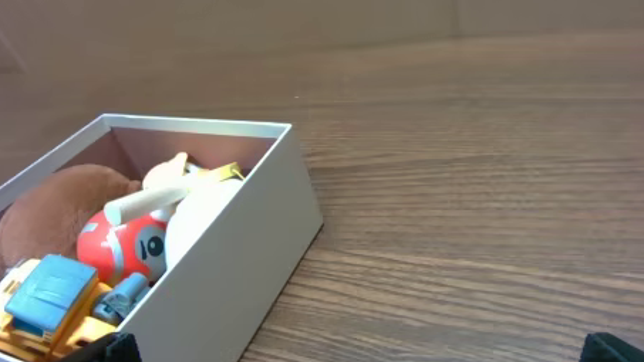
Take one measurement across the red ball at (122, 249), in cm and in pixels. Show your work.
True span ≈ 5.3 cm
Opposite edges: (77, 249), (164, 249)
Span in pixels = 164 - 77 = 87 px
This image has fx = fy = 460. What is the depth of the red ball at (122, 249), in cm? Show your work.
Distance from the camera = focal length · true span / span in pixels = 460 · 5.3 / 87 = 28.0 cm
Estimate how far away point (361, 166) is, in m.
0.415
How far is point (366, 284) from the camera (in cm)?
31.1
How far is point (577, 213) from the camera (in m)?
0.323
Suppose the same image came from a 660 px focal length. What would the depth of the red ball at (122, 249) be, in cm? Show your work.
Distance from the camera = focal length · true span / span in pixels = 660 · 5.3 / 87 = 40.2 cm
